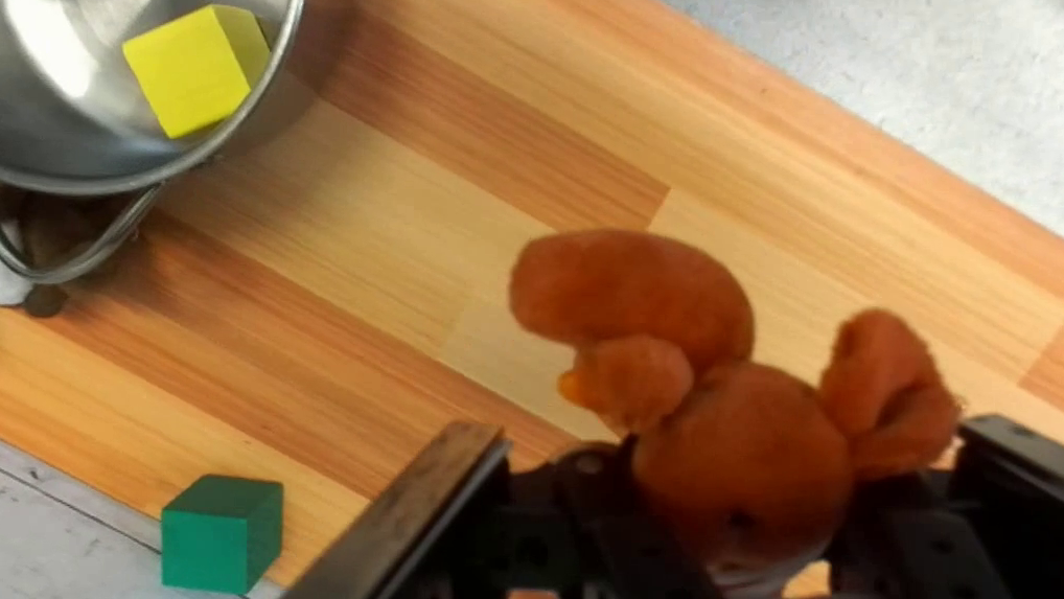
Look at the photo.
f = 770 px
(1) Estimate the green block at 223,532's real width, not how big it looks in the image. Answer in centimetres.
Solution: Somewhere near 4.2 cm.
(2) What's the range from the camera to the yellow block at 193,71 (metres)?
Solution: That's 0.229 m.
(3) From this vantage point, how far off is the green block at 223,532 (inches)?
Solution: Roughly 10.6 in from the viewpoint.
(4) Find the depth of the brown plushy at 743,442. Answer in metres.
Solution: 0.124 m from the camera.
